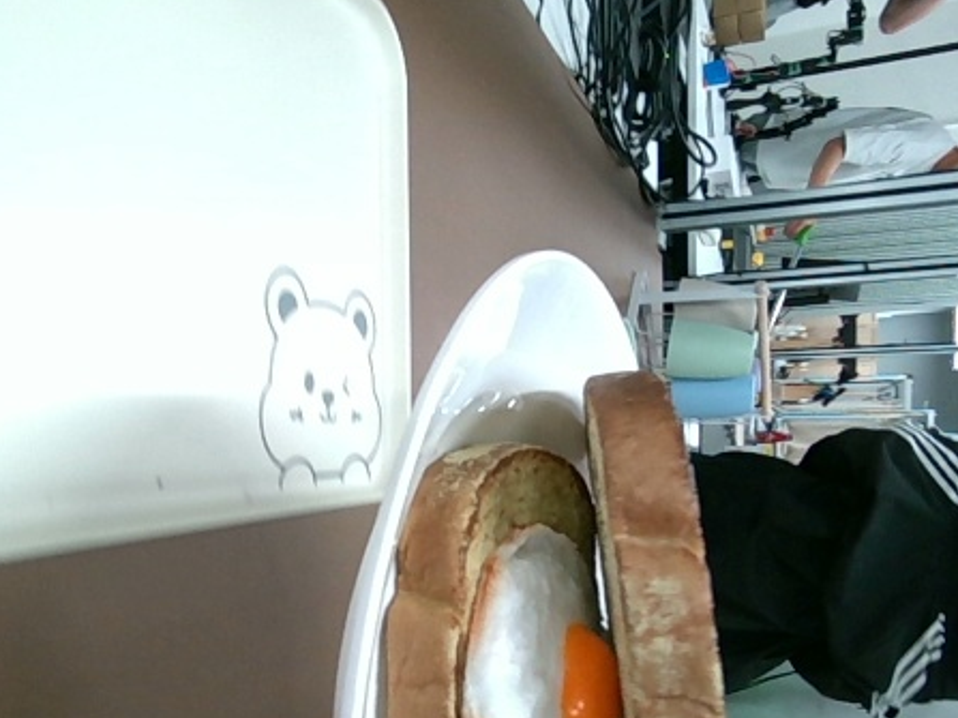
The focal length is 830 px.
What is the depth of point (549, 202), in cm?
77.0
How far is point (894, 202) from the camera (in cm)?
121.2
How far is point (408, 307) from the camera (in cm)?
49.0
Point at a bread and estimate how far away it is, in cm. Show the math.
Location: (659, 586)
Endpoints: (620, 674), (718, 662)
Apparent span = sqrt((718 - 620)^2 + (674 - 662)^2) = 99 px
Real span: about 2.0 cm
Depth = focal length * real span / apparent span = 830 * 2.0 / 99 = 16.8 cm
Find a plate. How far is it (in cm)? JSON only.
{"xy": [543, 328], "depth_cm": 22.8}
